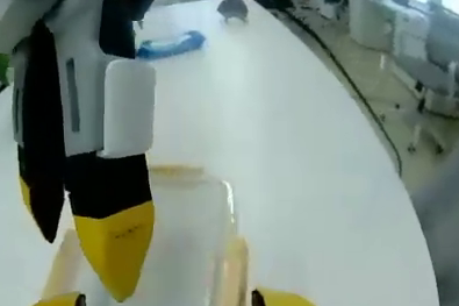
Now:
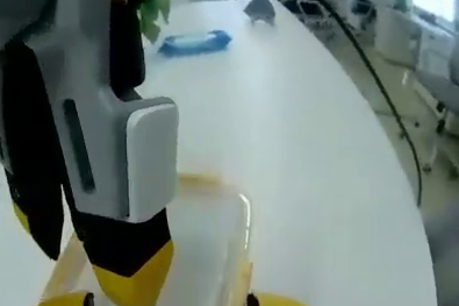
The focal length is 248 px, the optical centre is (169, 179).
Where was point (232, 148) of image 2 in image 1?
[212, 140]
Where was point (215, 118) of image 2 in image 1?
[193, 114]
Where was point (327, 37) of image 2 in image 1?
[300, 29]
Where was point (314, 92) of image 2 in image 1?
[288, 82]
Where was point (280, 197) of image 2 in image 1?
[261, 181]
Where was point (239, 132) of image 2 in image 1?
[218, 124]
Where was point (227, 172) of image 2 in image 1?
[208, 163]
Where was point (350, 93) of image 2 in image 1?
[324, 80]
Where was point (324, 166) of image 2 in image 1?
[302, 149]
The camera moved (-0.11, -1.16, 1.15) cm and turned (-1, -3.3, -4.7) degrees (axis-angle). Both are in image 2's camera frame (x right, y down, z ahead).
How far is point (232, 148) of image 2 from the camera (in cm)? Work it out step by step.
Same point in image 1: (212, 140)
Lens distortion: small
Corrected for the turn = (212, 140) rotated by (1, 3.3, 4.7) degrees = (230, 139)
Parallax in y = 139 - 148 = -9 px, too small to triangulate
Estimated depth ≈ 29.0 cm
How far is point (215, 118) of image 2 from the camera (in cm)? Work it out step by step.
Same point in image 1: (193, 114)
Lens distortion: small
Corrected for the turn = (193, 114) rotated by (1, 3.3, 4.7) degrees = (213, 112)
Parallax in y = 112 - 118 = -6 px, too small to triangulate
Estimated depth ≈ 34.0 cm
